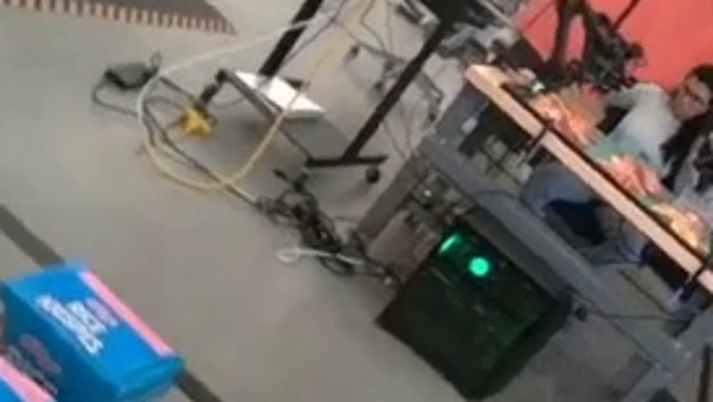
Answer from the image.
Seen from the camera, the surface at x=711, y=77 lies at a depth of 127.4 inches.
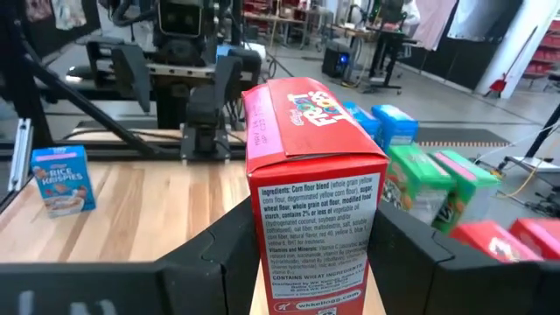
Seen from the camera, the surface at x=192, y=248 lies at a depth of 2.5 inches.
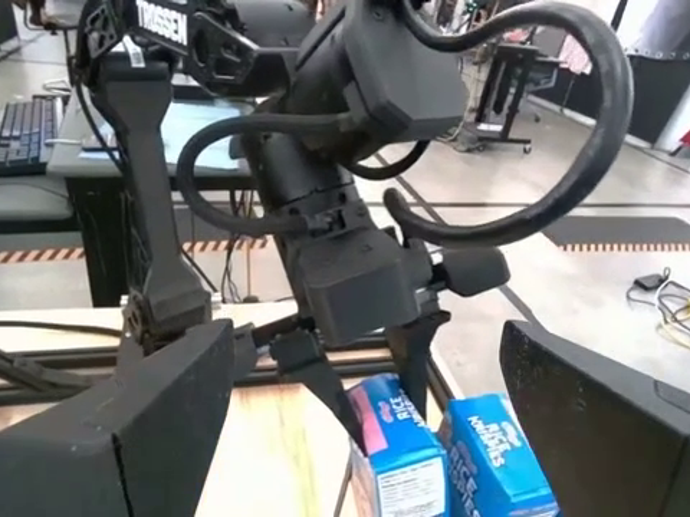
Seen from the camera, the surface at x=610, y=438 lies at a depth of 2.8 inches.
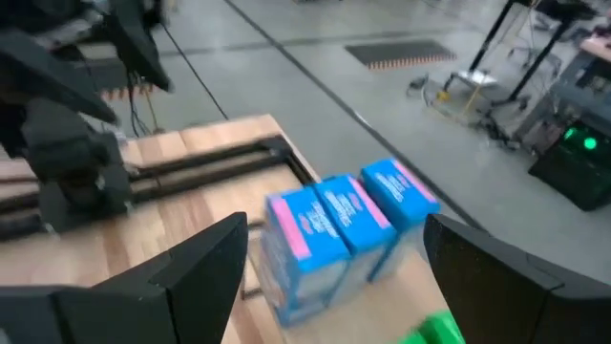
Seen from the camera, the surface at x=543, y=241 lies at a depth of 72.4 inches.
